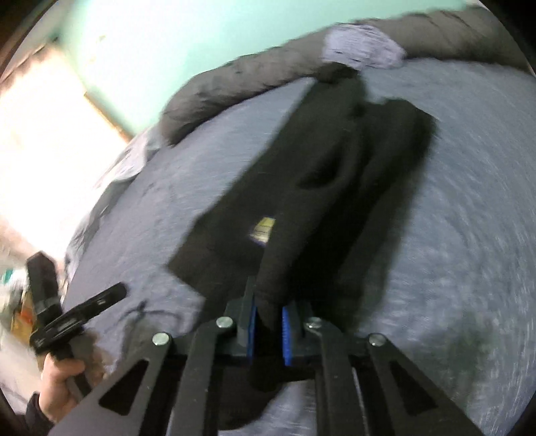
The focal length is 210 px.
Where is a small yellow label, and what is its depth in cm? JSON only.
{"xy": [261, 232], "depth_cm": 17.5}
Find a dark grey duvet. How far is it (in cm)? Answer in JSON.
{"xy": [421, 302], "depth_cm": 11.7}
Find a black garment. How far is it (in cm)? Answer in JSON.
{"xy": [341, 150], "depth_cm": 16.6}
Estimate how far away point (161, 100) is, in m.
1.18
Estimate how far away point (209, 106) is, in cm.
76.0
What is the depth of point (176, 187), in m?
0.49
